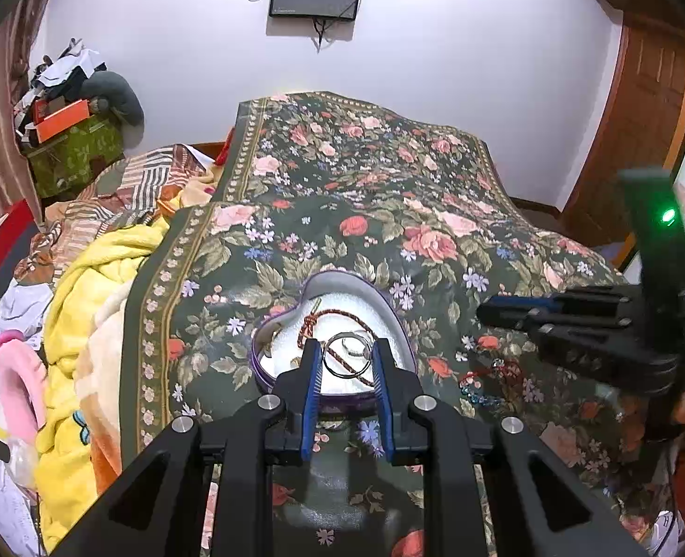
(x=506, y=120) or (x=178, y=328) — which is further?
(x=506, y=120)

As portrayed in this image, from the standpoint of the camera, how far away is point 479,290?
0.808 feet

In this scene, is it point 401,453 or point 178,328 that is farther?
point 178,328

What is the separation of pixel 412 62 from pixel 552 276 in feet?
4.56

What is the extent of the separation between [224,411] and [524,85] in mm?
1991

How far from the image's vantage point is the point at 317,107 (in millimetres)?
637

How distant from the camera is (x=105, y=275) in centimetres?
27.1

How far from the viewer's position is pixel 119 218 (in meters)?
0.55

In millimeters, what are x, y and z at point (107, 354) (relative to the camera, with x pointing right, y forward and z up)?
(-207, 183, -67)

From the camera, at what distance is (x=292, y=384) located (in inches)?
3.39

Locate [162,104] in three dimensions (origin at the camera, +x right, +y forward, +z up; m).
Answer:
(-0.952, 1.078, 0.905)

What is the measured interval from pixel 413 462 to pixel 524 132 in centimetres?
203.8

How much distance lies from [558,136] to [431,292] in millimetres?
2123

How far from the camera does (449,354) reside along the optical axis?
0.704ft

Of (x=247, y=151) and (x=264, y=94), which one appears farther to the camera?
(x=264, y=94)

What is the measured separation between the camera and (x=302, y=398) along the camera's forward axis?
0.262 ft

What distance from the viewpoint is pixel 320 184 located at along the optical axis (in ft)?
1.69
